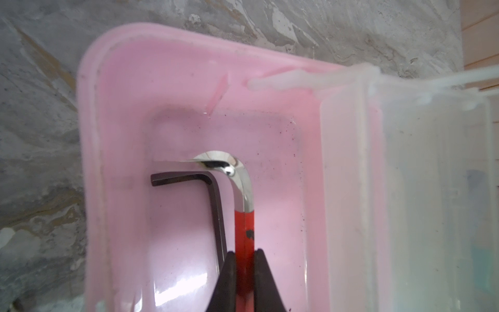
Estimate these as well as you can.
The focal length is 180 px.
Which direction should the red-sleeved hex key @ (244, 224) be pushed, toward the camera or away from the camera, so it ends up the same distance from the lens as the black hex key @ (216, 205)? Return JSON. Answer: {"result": "away from the camera"}
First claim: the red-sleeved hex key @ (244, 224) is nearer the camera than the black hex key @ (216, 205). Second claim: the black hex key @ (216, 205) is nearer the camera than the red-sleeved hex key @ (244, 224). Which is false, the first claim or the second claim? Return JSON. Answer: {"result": "the second claim"}
